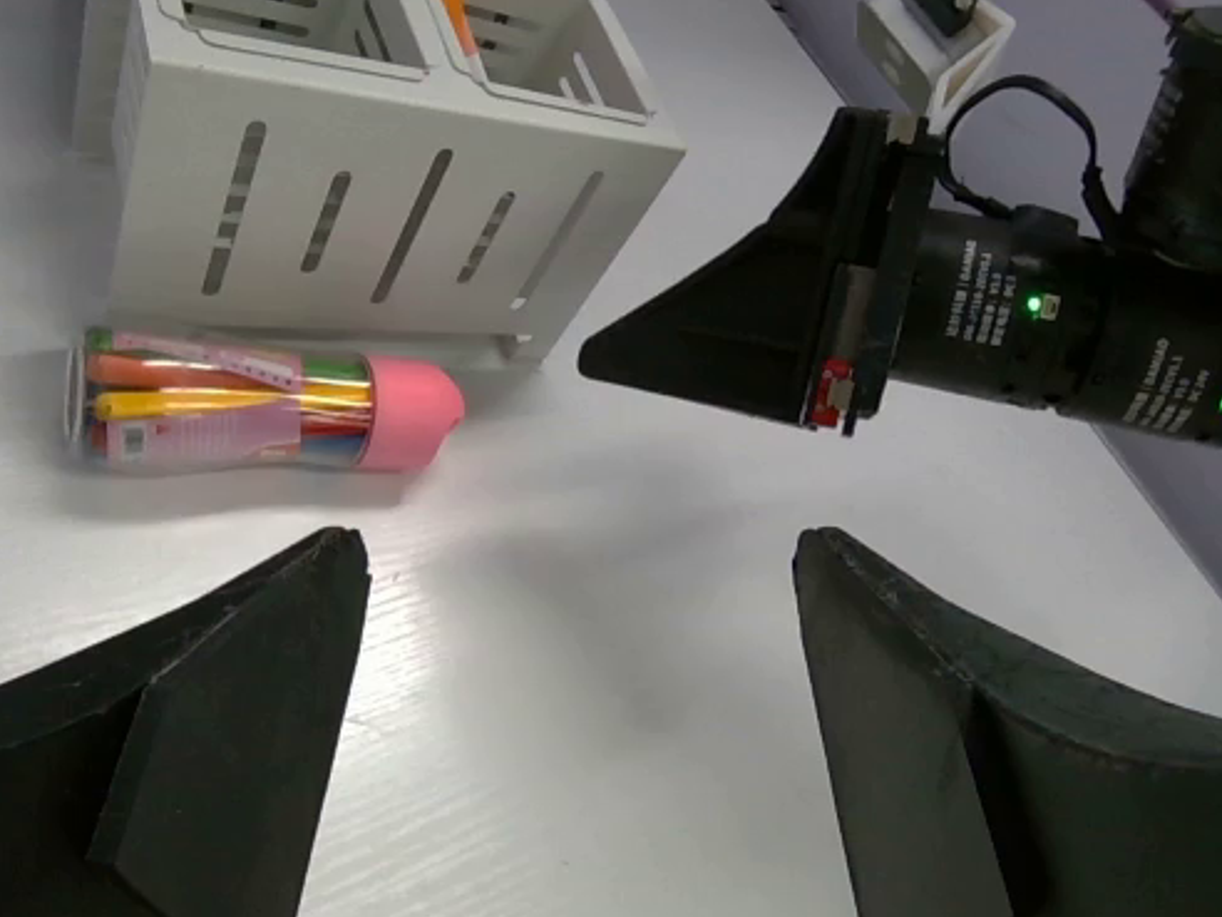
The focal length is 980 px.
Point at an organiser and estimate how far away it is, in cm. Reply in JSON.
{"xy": [336, 177], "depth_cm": 31.8}
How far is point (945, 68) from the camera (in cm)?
30.2
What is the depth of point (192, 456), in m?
0.326
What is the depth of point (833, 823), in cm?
38.3
